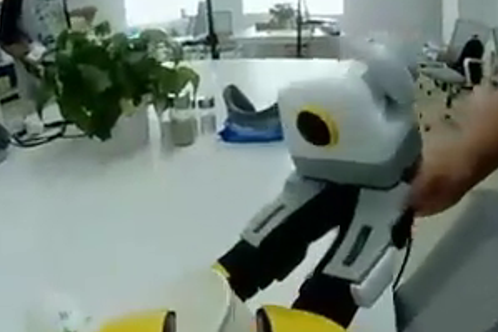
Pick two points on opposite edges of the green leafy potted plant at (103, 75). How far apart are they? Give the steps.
True size ≈ 30.6 cm
Edge pixels: (57, 102), (169, 38)
Size in the image = √((169 − 57)² + (102 − 38)²) = 129 px
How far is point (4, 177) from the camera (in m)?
0.760
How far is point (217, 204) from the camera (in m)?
0.603
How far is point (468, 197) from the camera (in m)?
0.306
